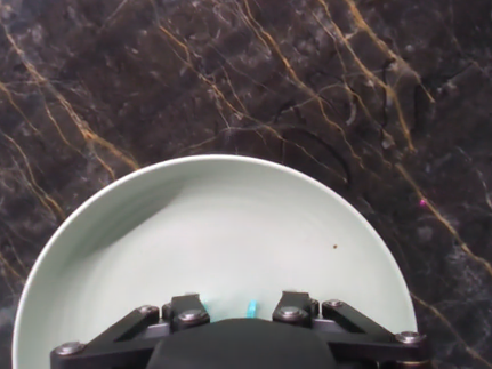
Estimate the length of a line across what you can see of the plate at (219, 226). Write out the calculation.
True size ≈ 16.8 cm
Edges: (31, 271), (378, 235)
Size in pixels = sqrt((378 - 31)^2 + (271 - 235)^2) = 349 px
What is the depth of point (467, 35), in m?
0.280
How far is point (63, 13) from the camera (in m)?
0.274
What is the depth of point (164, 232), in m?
0.275
